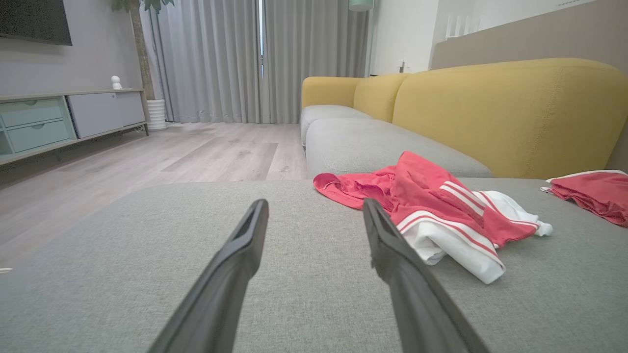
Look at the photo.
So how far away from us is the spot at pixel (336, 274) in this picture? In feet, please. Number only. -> 0.8
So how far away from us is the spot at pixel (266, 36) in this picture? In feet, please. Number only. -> 10.7
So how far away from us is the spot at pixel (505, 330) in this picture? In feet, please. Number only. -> 0.7
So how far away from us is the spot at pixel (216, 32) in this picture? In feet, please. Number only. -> 10.5
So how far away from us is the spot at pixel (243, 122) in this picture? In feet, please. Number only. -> 12.0
